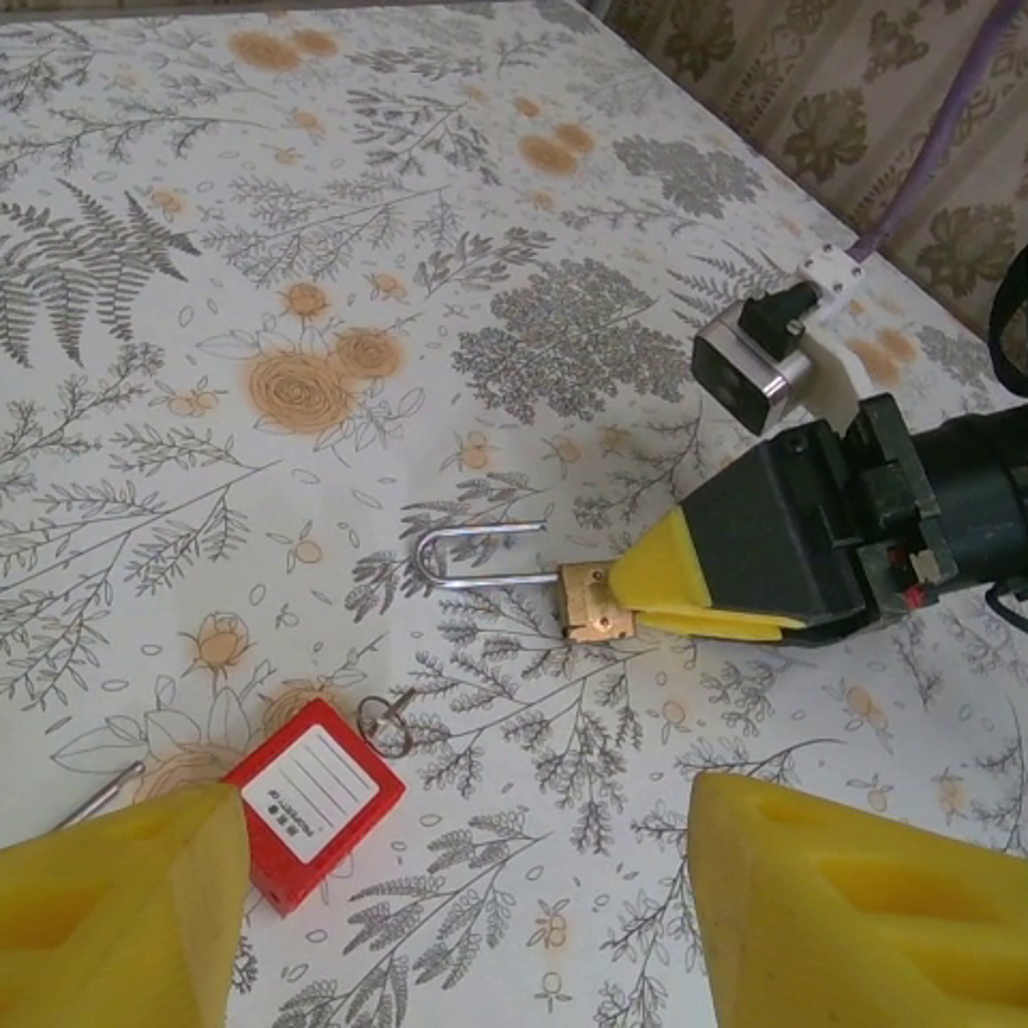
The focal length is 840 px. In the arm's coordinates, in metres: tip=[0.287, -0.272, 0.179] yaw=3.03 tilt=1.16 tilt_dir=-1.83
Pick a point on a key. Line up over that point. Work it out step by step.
Key: at (397, 712)
Where the gripper would land: (256, 1025)
Offset right in the image: about 0.031 m
Offset up in the image: about 0.086 m
Image right, in the arm's axes = (cos(yaw), sin(yaw)) = (cos(3.03), sin(3.03)) = (-0.994, 0.111)
Image up, in the arm's axes = (-sin(yaw), cos(yaw)) = (-0.111, -0.994)
Move = offset right * image right + offset up * image up = 0.031 * (-0.994, 0.111) + 0.086 * (-0.111, -0.994) = (-0.040, -0.082) m
Goal = tip + move = (0.287, -0.272) + (-0.040, -0.082) = (0.247, -0.354) m
Distance to move = sqrt((-0.040)^2 + (-0.082)^2) = 0.091 m
Lined up already (within 0.02 m)? 0.091 >= 0.02, so no
